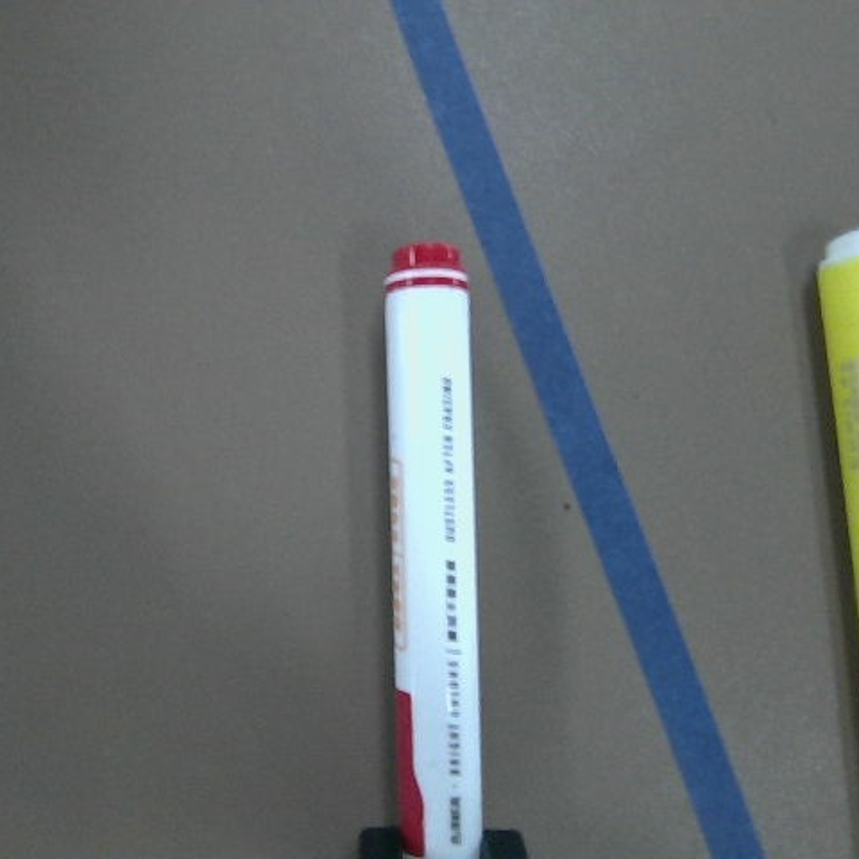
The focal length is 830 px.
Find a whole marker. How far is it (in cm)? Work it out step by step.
Pixel: (426, 287)
Edge pixels: (393, 552), (475, 550)
Size in the image = sqrt((475 - 393)^2 + (552 - 550)^2) = 82 px
True size: about 1.4 cm
Depth = focal length * true size / size in the image = 830 * 1.4 / 82 = 14.2 cm
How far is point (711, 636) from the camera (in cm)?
15.9
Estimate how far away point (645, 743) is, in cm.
15.7
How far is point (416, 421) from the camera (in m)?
0.144
